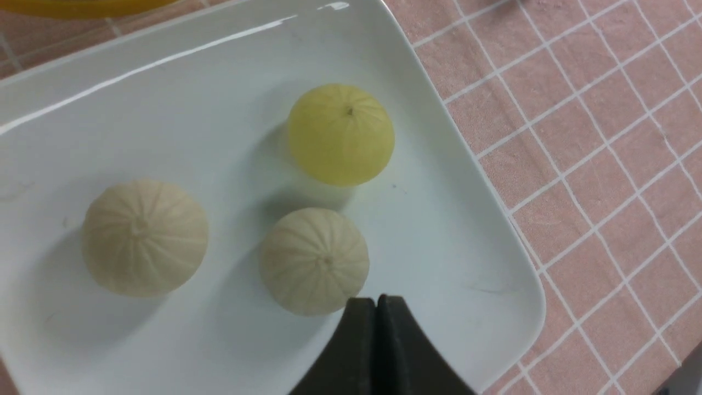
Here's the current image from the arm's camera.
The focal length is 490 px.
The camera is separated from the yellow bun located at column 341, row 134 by 9.2 in.
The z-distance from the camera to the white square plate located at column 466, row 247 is 11.0 in.
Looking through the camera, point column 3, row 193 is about 8.5 in away.
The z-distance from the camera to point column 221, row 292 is 9.4 in.
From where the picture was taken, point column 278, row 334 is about 9.6 in away.
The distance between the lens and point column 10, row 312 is 8.1 in.
